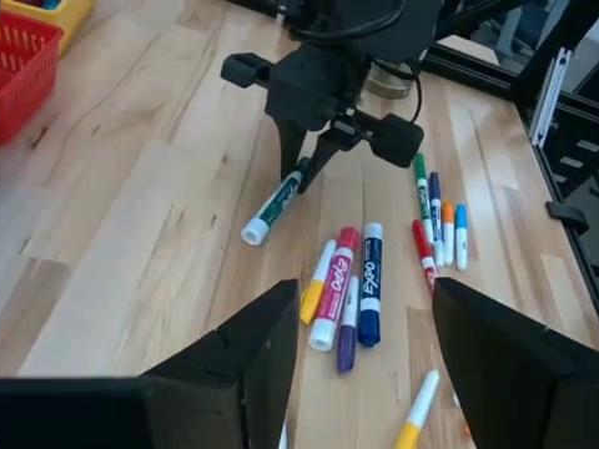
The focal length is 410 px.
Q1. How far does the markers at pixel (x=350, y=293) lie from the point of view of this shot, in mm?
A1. 335

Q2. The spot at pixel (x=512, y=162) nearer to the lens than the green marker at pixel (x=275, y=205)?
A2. no

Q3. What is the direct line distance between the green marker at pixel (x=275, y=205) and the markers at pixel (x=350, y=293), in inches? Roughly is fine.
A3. 4

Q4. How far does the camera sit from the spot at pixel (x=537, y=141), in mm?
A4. 594

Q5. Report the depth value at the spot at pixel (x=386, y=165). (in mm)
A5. 468

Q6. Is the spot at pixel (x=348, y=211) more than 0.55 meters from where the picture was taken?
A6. no

